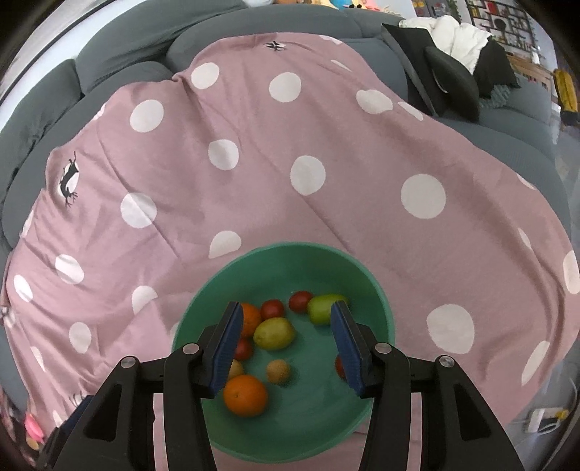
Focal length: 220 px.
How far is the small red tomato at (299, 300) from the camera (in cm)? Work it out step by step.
True size ≈ 2.7 cm
Edge pixels: (294, 312), (304, 290)
Size in the image = sqrt((304 - 294)^2 + (312 - 290)^2) = 24 px
Depth = focal length * true size / size in the image = 220 * 2.7 / 24 = 24.8 cm
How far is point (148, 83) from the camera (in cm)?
29.3
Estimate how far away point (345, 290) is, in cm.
22.1
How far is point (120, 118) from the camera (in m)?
0.27
